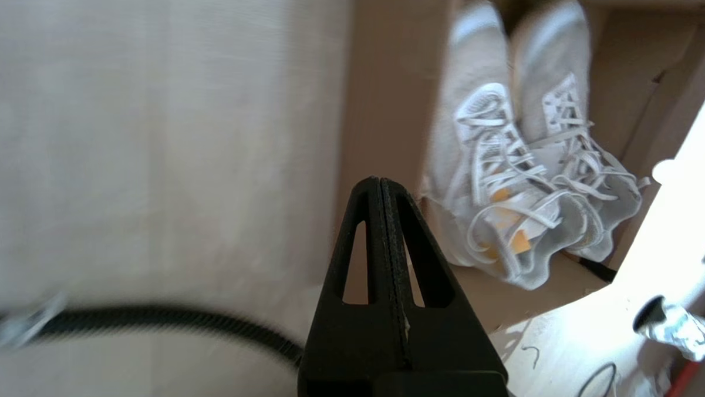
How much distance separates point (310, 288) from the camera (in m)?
0.402

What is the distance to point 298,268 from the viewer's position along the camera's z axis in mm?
387

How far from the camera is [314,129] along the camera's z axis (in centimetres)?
34.1

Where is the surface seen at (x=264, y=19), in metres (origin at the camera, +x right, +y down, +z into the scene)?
(-0.067, -0.135, 0.288)

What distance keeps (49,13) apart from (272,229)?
22.0 centimetres

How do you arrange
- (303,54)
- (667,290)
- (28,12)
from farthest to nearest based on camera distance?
(667,290) → (303,54) → (28,12)

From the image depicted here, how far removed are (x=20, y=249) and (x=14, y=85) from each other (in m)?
0.116

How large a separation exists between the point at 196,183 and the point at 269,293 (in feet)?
0.451

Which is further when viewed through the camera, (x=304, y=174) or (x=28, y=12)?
(x=304, y=174)

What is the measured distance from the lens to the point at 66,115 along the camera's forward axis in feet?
0.821

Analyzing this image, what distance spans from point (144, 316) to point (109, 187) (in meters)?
0.121

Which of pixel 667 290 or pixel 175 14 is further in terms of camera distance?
pixel 667 290

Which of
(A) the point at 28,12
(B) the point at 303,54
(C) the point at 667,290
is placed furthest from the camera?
(C) the point at 667,290

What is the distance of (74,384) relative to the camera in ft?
1.044

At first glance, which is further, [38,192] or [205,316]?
[205,316]

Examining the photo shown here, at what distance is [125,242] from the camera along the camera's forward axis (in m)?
0.298

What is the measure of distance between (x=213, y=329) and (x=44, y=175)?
0.636 ft

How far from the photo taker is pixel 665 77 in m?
0.384

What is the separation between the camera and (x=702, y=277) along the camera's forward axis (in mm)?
1004

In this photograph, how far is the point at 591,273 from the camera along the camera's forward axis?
1.505ft

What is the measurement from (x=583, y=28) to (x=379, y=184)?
336mm

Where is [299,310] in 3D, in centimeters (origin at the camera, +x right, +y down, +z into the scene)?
(-5.9, 12.2, 40.7)

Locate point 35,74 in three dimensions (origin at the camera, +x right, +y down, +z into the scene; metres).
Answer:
(-0.201, -0.078, 0.236)
